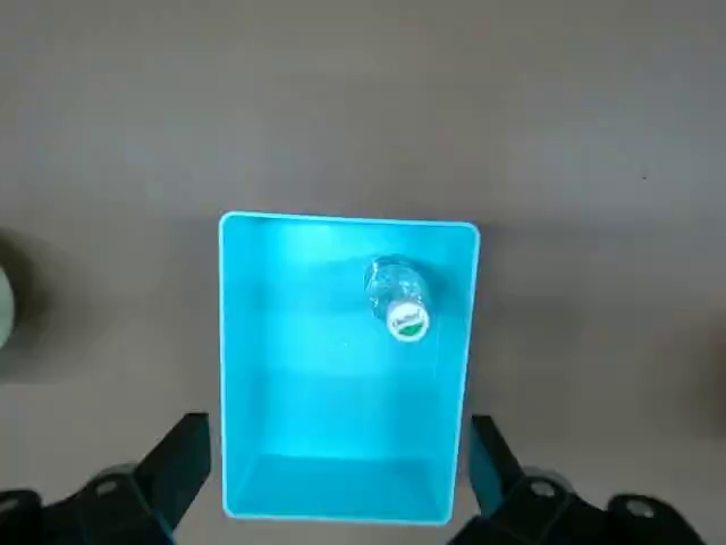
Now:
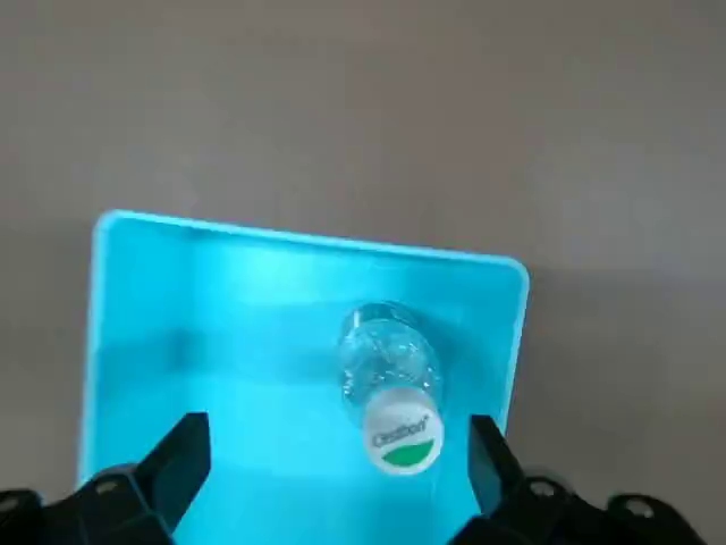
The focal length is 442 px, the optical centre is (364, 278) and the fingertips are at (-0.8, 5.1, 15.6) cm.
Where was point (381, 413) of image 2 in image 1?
[395, 310]
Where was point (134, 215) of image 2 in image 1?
[239, 213]
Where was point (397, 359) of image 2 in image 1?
[403, 287]
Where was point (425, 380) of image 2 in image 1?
[419, 295]
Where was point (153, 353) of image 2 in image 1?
[252, 300]
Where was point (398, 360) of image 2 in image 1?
[404, 287]
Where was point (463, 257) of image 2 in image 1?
[438, 223]
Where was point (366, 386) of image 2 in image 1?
[387, 301]
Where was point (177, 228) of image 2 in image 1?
[260, 219]
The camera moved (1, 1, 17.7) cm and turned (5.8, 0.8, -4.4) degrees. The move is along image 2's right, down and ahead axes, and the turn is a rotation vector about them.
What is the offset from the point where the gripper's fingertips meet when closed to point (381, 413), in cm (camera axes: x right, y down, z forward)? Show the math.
Same point in image 1: (395, 310)
Lens distortion: small
Without the rotation = (395, 310) rotated by (-5.8, -0.8, 4.4) degrees = (385, 357)
Parallax in y = 357 − 413 = -56 px
Pixels from centre = 357 − 278 = 79 px
Depth = (focal length × move down − pixels from centre × move ahead) ÷ parallax = (442 × 1 − 79 × 17.7) ÷ (-56) = (442 − 1398.3) ÷ (-56) = -956.3 ÷ (-56) = 17.1 cm
Right of the camera = (x − centre x) × depth ÷ focal length = (381 − 364) × 17.1 ÷ 442 = 0.7 cm
Down from the camera = (y − centre y) × depth ÷ focal length = (413 − 278) × 17.1 ÷ 442 = 5.2 cm
From the fingertips = (right, down, depth) − fingertips = (0.7, 5.2, 17.1) − (-0.8, 5.1, 15.6) = (1.5, 0.1, 1.5) cm
Would the fingertips close on that exact spot? maybe
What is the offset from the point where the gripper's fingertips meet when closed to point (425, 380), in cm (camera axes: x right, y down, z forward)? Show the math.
Same point in image 1: (419, 295)
Lens distortion: small
Without the rotation = (419, 295) rotated by (-5.8, -0.8, 4.4) degrees = (410, 344)
Parallax in y = 344 − 380 = -36 px
Pixels from centre = 344 − 278 = 66 px
Depth = (focal length × move down − pixels from centre × move ahead) ÷ parallax = (442 × 1 − 66 × 17.7) ÷ (-36) = (442 − 1168.2) ÷ (-36) = -726.2 ÷ (-36) = 20.2 cm
Right of the camera = (x − centre x) × depth ÷ focal length = (425 − 364) × 20.2 ÷ 442 = 2.8 cm
Down from the camera = (y − centre y) × depth ÷ focal length = (380 − 278) × 20.2 ÷ 442 = 4.7 cm
From the fingertips = (right, down, depth) − fingertips = (2.8, 4.7, 20.2) − (-0.8, 5.1, 15.6) = (3.6, -0.4, 4.6) cm
Would the fingertips close on that exact spot? no
